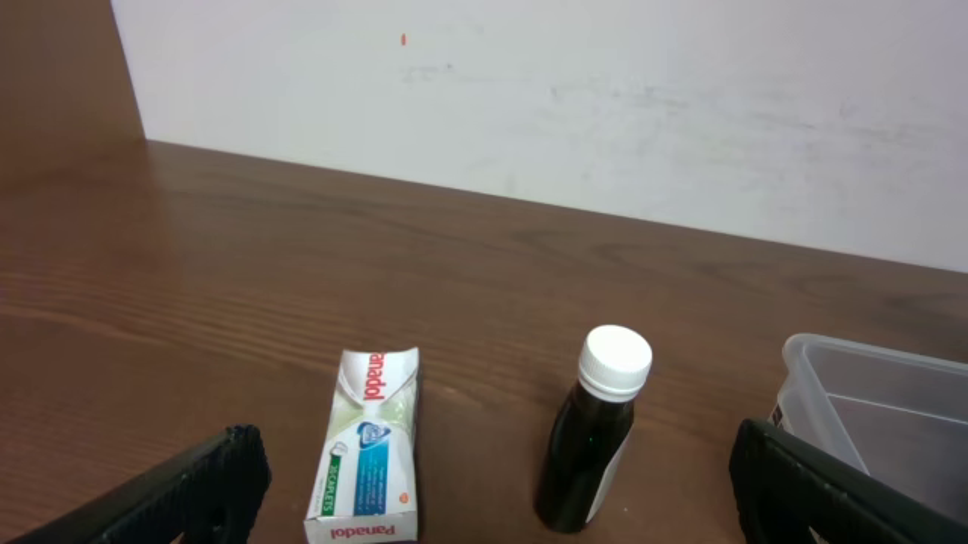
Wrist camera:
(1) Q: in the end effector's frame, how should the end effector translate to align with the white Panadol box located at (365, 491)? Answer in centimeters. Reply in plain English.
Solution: Before approaching the white Panadol box, the arm must first move 5.8 cm left and 12.3 cm down.
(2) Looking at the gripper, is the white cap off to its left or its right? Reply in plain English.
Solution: For alignment with the white cap, the direction of travel is right.
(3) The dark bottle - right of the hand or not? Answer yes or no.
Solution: yes
